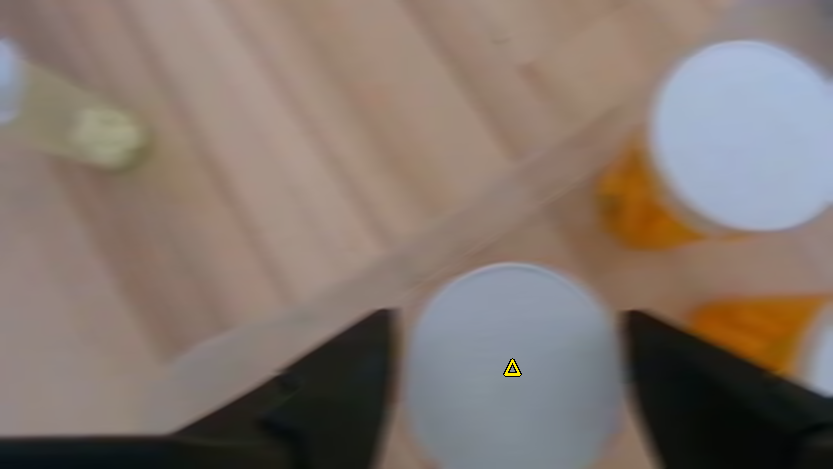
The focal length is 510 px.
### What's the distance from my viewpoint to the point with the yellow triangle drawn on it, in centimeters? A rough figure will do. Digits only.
10

